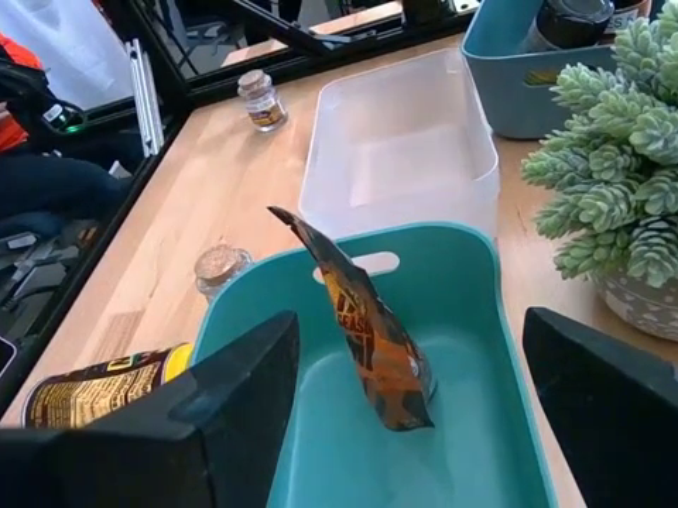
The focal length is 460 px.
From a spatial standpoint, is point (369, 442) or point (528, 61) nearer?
point (369, 442)

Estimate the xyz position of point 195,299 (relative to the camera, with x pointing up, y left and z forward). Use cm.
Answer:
(-3.7, 11.5, 37.7)

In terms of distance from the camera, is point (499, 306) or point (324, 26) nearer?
point (499, 306)

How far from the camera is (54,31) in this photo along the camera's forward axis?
8.080 ft

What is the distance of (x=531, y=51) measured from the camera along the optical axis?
316mm

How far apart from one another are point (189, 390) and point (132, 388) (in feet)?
0.744

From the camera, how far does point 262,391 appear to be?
79 millimetres

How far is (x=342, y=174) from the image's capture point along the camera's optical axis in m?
0.397

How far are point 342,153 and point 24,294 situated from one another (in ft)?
1.046

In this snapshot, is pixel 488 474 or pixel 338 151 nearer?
pixel 488 474

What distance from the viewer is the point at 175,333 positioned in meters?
0.357

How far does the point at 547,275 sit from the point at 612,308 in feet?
0.158

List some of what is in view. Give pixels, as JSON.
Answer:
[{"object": "amber packet", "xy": [367, 332]}]

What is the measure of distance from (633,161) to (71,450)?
0.660 ft

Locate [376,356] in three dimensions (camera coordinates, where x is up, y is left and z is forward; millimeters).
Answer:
(-46, -17, 207)

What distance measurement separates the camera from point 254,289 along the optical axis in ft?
0.819

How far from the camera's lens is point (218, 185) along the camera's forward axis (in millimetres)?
494

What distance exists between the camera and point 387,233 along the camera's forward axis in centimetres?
23.1
